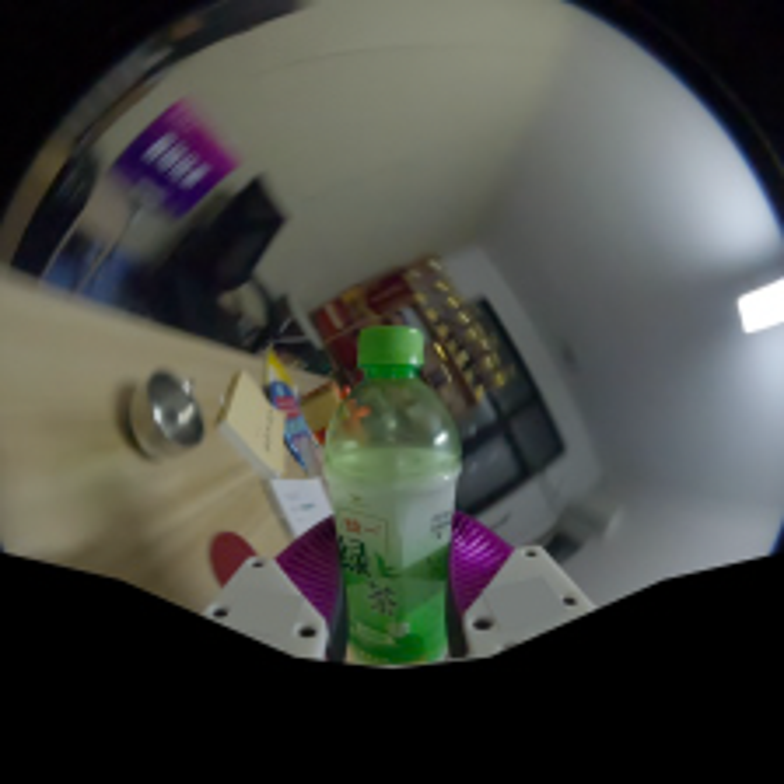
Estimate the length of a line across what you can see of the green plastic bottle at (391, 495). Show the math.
Physical size ≈ 4.4 cm
Endpoints: (330, 495), (453, 495)
Size in pixels = 453 − 330 = 123 px
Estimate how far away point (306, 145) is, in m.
1.126
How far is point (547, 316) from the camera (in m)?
3.114
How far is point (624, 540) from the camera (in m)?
2.139
